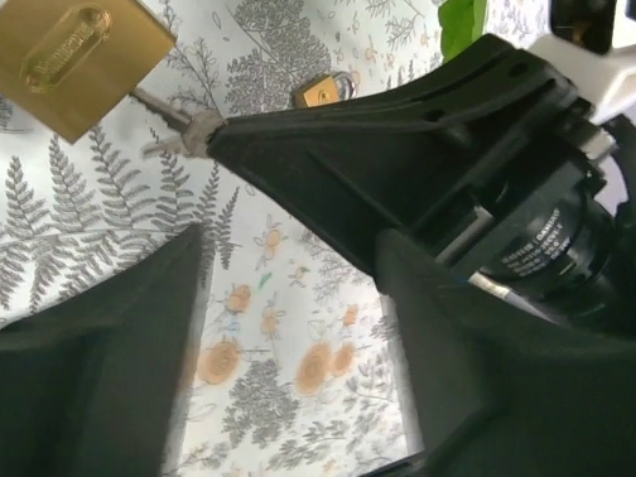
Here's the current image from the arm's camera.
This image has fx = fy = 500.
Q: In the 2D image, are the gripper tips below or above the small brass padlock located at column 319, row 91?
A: below
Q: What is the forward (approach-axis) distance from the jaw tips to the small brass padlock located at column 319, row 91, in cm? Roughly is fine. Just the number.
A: 16
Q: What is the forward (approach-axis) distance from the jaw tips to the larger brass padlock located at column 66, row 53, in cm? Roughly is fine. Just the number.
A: 5
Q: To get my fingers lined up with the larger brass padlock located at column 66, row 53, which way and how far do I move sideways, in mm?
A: 72 left
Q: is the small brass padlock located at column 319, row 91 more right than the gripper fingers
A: yes
